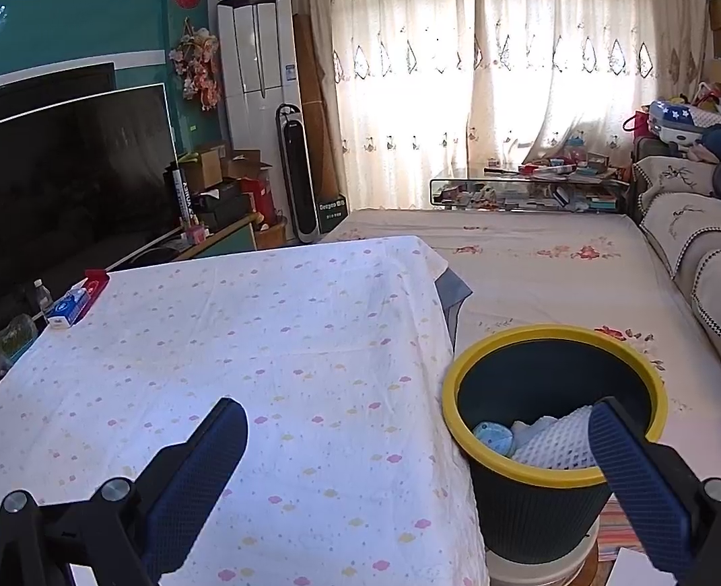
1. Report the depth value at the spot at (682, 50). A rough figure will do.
6 feet.
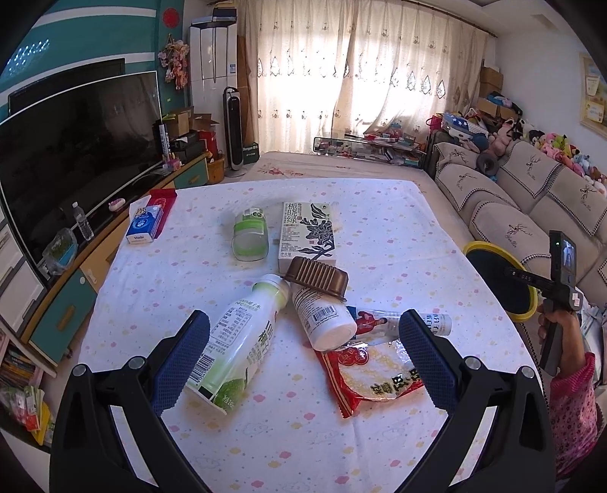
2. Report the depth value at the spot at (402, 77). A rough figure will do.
6 feet.
